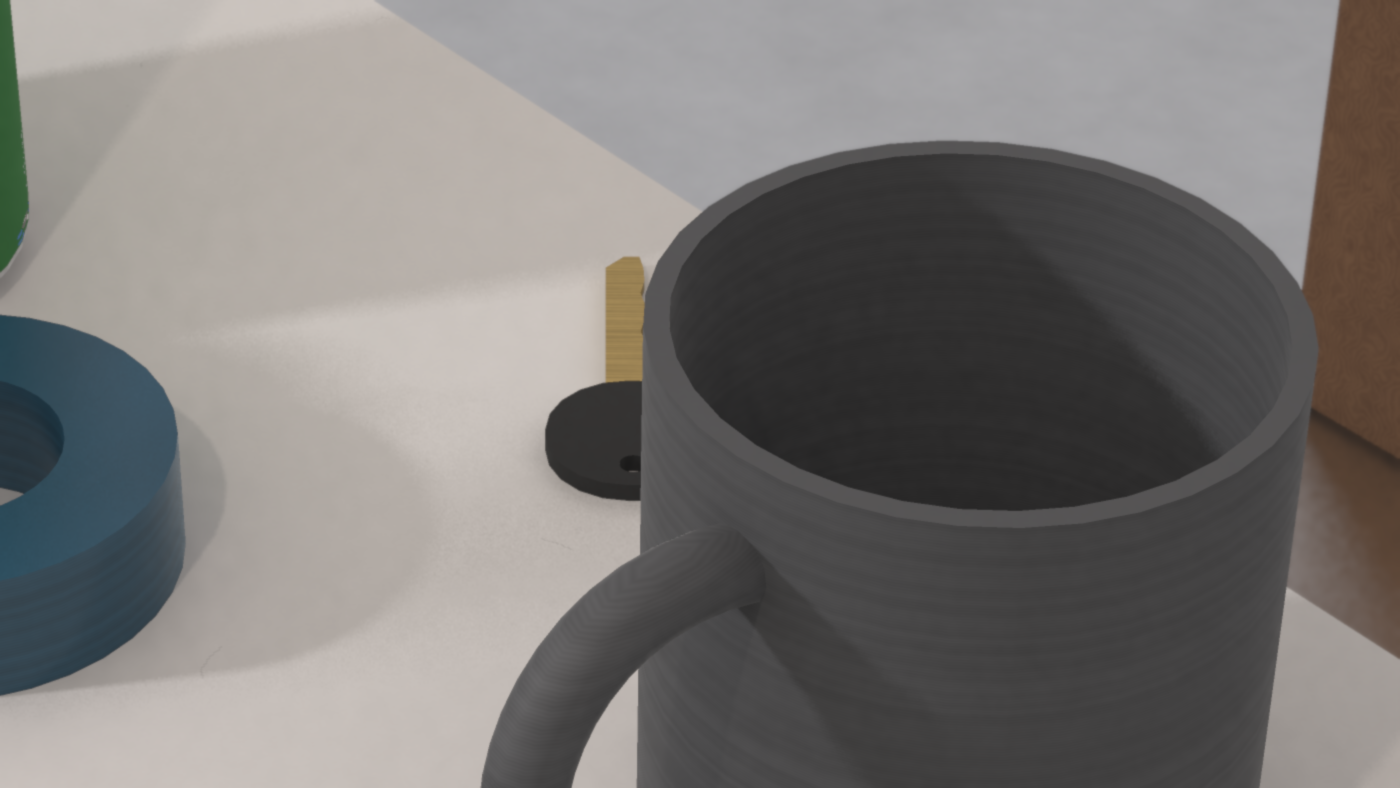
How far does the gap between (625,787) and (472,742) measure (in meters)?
0.022

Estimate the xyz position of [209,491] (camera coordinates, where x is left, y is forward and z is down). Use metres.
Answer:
(0.069, 0.566, 0.014)

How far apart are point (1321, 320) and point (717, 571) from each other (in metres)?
1.683

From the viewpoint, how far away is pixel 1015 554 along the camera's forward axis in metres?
0.436

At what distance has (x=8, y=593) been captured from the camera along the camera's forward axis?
52.1 cm

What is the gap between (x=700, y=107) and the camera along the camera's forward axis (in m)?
2.365

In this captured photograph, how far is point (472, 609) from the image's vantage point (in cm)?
54.6

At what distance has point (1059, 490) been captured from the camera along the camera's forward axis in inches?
20.51

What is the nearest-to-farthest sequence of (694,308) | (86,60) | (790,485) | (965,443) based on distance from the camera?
(790,485) < (694,308) < (965,443) < (86,60)

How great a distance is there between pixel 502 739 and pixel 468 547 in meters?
0.120

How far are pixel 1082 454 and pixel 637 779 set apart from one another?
0.233ft

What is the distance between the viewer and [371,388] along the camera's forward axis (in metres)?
0.587

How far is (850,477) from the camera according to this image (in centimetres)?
52.1

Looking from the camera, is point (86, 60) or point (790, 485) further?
point (86, 60)

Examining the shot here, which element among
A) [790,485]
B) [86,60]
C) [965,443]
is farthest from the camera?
[86,60]

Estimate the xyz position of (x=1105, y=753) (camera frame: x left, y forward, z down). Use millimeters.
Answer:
(-46, 456, 41)

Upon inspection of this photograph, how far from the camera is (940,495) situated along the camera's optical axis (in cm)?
52.6

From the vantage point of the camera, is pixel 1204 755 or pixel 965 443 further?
pixel 965 443

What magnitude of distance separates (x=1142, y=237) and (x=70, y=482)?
0.486ft

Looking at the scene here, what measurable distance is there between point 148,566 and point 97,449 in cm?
1.8

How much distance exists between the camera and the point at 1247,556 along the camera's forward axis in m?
0.454

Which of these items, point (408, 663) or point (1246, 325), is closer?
point (1246, 325)

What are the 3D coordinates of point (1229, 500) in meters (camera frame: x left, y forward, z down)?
(-0.059, 0.445, 0.012)
